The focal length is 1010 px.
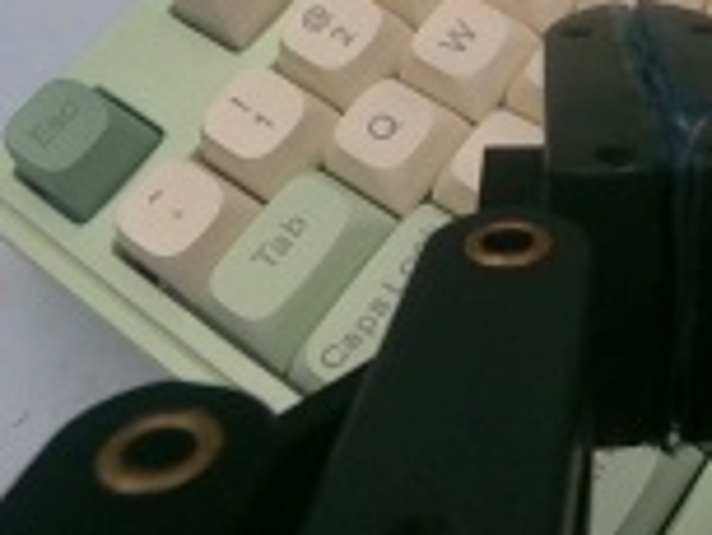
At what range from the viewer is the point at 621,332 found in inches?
3.29

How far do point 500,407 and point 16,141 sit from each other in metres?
0.131

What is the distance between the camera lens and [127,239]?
6.34 inches

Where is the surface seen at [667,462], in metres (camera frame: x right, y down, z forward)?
(0.038, 0.024, 0.123)

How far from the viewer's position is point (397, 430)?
60 millimetres

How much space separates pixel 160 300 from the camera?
164 mm

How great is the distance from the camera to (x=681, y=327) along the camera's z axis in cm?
8.2

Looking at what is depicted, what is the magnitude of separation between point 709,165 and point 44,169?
120mm

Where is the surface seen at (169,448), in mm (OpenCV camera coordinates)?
(-10, 11, 65)

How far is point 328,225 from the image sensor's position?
15.1cm

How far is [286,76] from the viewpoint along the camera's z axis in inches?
6.65

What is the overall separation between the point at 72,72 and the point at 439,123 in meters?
0.073

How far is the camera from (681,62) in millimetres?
92

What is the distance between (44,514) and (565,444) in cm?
2.8

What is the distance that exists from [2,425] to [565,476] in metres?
0.163

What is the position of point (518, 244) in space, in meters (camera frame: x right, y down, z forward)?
(0.013, -0.002, 0.078)

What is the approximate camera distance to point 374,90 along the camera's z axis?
158 millimetres
